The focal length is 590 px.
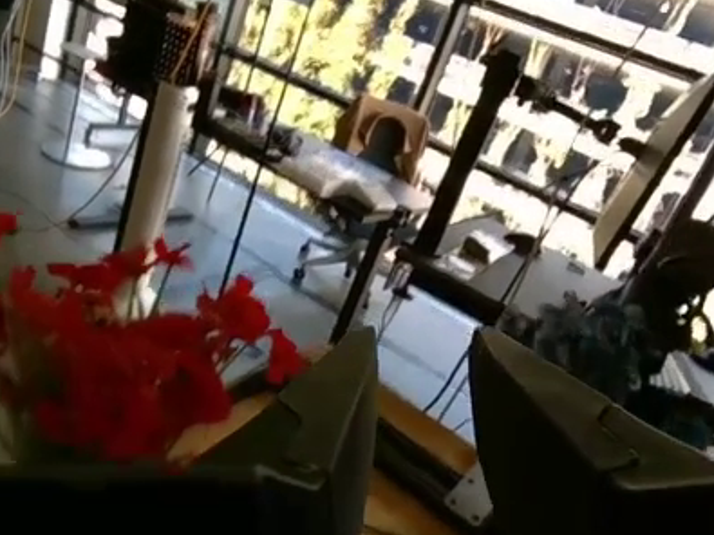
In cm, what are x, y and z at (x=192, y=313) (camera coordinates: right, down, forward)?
(-9.2, 2.6, 33.1)

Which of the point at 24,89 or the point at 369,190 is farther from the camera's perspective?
the point at 24,89

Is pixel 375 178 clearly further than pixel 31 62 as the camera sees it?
No

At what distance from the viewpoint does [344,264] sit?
3.62 m

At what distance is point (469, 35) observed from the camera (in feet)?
11.55

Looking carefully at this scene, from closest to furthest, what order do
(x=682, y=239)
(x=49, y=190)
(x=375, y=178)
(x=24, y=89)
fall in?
1. (x=682, y=239)
2. (x=375, y=178)
3. (x=49, y=190)
4. (x=24, y=89)

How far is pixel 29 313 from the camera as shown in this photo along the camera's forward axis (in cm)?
27.1

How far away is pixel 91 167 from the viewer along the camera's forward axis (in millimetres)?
3789

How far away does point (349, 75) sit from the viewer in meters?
3.84

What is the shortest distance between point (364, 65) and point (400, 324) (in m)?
1.73

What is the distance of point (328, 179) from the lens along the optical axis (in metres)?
2.20

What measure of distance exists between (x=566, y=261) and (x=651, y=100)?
2295mm

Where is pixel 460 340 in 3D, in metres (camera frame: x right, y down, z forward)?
(0.581, 0.411, 3.296)

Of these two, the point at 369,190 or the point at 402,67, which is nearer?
the point at 369,190

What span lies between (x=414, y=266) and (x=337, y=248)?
253.7 cm

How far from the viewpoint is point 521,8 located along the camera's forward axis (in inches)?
133.13

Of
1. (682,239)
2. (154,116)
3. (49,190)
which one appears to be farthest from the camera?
(49,190)

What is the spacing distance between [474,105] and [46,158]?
3.40m

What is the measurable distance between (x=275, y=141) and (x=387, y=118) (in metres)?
1.21

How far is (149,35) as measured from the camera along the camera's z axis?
242.6 cm

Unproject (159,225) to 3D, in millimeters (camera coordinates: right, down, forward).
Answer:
(-802, -174, 2399)

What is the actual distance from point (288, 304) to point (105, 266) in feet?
9.02

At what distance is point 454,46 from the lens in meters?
3.55
